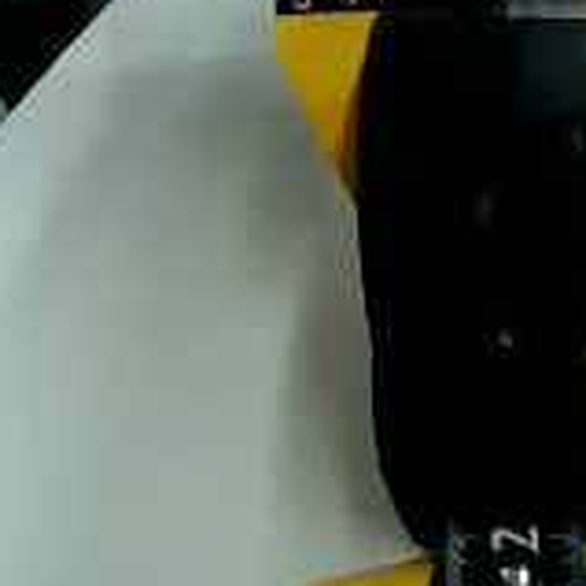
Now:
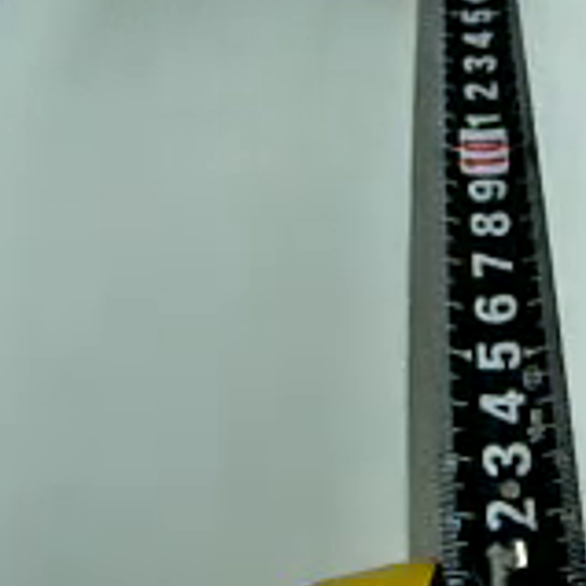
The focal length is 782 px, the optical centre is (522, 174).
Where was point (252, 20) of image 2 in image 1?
[150, 573]
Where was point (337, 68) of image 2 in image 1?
out of view
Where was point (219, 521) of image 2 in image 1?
out of view
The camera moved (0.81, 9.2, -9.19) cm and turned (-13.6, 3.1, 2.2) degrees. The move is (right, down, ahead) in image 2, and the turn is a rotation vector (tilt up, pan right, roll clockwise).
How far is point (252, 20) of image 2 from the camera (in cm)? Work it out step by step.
Same point in image 1: (150, 573)
Lens distortion: too large to triangulate
Depth by eye ≈ 22.0 cm
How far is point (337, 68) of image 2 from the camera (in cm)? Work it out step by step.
Same point in image 1: out of view, so can't triangulate
Depth by eye ≈ 20.7 cm
